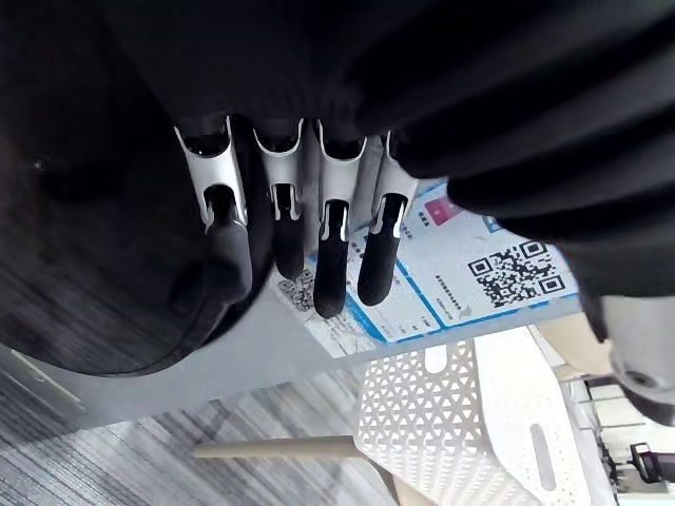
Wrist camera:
<question>From the camera's point of view, which is nearer: point (49, 247) or point (594, 286)?
a. point (49, 247)
b. point (594, 286)</question>
<answer>b.</answer>
<question>Point (73, 53) — depth?
a. 0.129 m
b. 0.060 m</question>
<answer>a.</answer>
<question>I want to know how far point (55, 147) is from the camera.
a. 0.155 m
b. 0.339 m</question>
<answer>a.</answer>
<question>How far into the scene is point (211, 290), counting from the camera?
a. 0.105 m
b. 0.208 m
c. 0.053 m
d. 0.410 m</question>
<answer>a.</answer>
<question>What's the depth to point (50, 33)?
a. 0.045 m
b. 0.126 m
c. 0.075 m</question>
<answer>b.</answer>
<question>What's the range from the camera to point (115, 219)?
a. 0.107 m
b. 0.067 m
c. 0.042 m
d. 0.170 m</question>
<answer>d.</answer>
